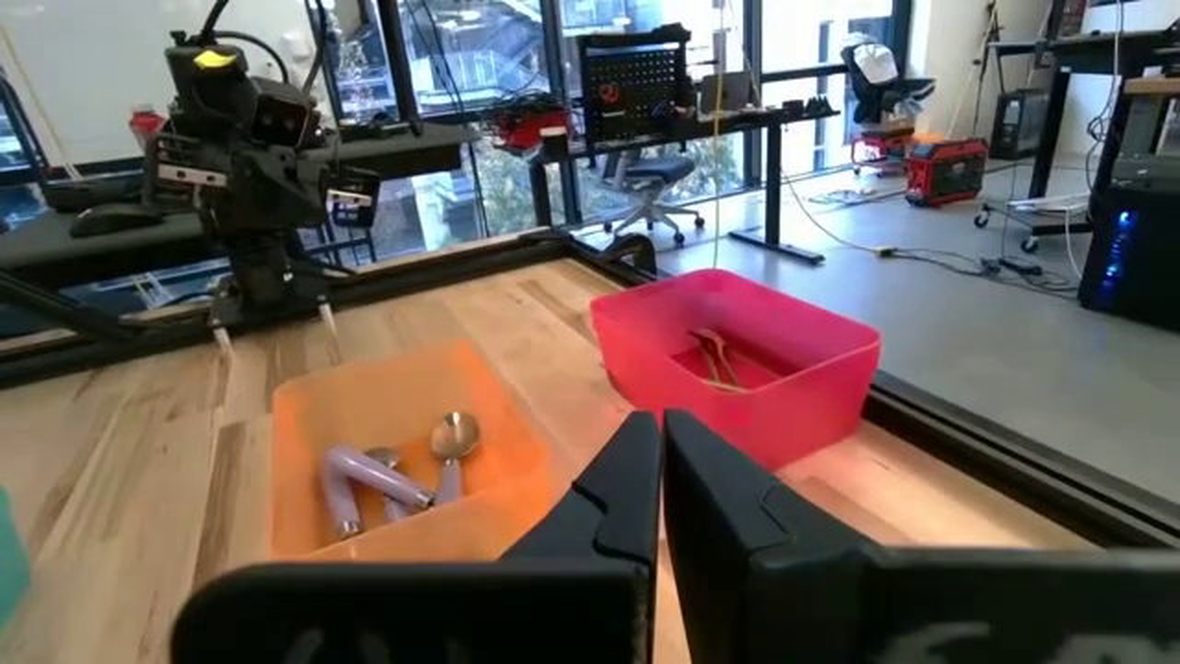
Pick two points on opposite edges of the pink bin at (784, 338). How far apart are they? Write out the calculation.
Physical size ~ 20.9 cm
Edges: (592, 310), (860, 414)
Size in the image = sqrt((860 - 592)**2 + (414 - 310)**2) = 287 px
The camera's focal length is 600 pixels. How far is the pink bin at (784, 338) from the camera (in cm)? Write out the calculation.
Depth = focal length * physical size / size in the image = 600 * 20.9 / 287 = 43.7 cm
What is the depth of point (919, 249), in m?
3.205
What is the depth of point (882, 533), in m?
0.308
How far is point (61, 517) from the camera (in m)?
0.387
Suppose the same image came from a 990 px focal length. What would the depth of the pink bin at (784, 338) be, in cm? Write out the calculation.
Depth = focal length * physical size / size in the image = 990 * 20.9 / 287 = 72.1 cm
